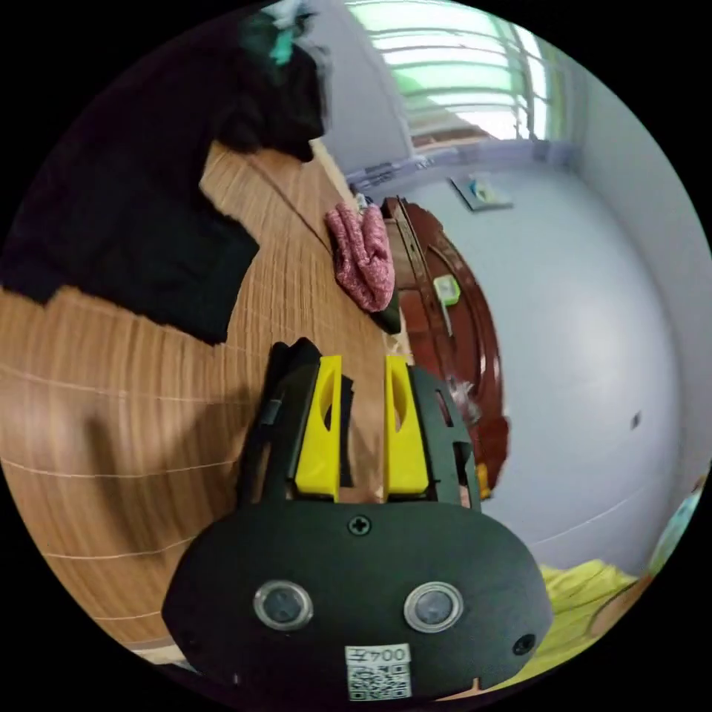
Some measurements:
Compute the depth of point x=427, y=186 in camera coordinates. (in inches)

~71.8 inches

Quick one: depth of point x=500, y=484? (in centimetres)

~118.5 centimetres

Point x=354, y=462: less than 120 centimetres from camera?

yes

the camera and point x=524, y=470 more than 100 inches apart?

no

